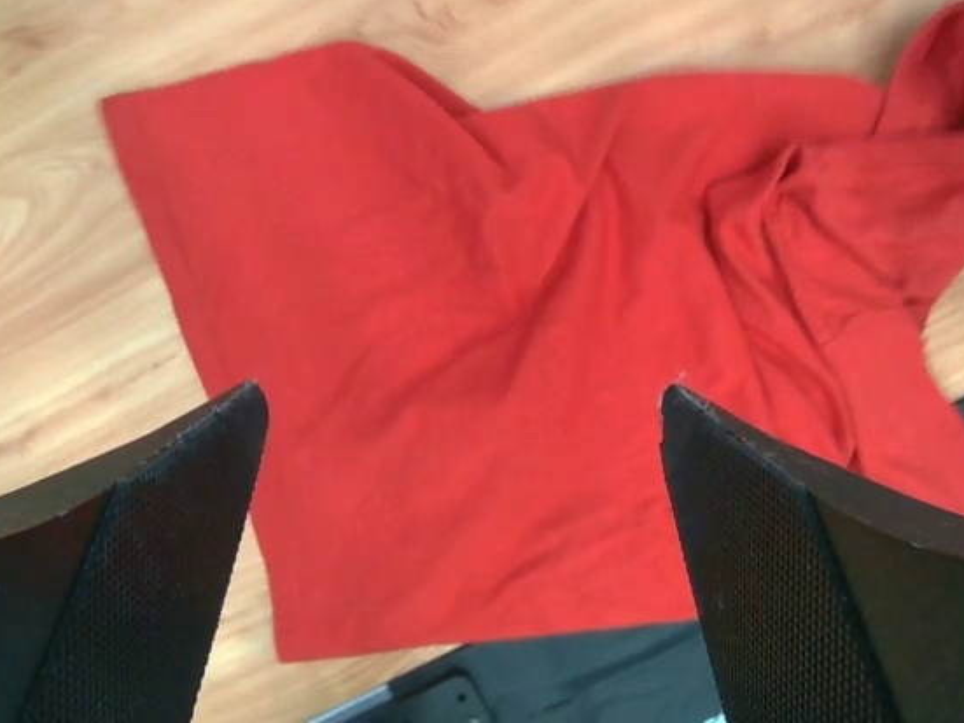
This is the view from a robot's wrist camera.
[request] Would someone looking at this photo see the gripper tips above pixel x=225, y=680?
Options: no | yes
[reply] yes
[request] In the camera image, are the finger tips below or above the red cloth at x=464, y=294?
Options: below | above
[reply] below
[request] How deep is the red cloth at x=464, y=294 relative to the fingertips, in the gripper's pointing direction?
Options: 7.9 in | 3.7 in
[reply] 7.9 in
